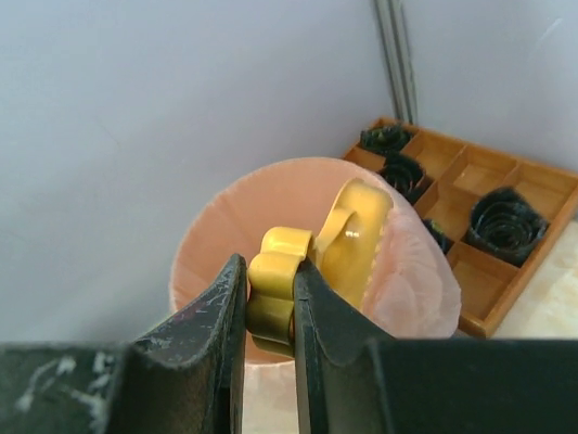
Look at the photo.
### Any idea how far the surface at (24, 78) is from the surface at (59, 313)?
A: 106.8 centimetres
B: 74.4 centimetres
C: 36.1 centimetres
D: 51.9 centimetres
C

### Any idea how far the surface at (488, 304) is from the surface at (516, 329)?
A: 4.2 centimetres
B: 1.6 centimetres
C: 1.0 centimetres
D: 2.6 centimetres
A

### Any idea how far the surface at (102, 110) is from the surface at (500, 21)?
A: 15.9 centimetres
B: 28.5 centimetres
C: 51.0 centimetres
C

### How far back from the lens is the surface at (102, 110)?
A: 52.1 centimetres
B: 108.2 centimetres
A

### So how much further back is the surface at (240, 83) than the surface at (24, 78), then?
A: 3.3 centimetres
B: 14.4 centimetres
C: 6.9 centimetres
B

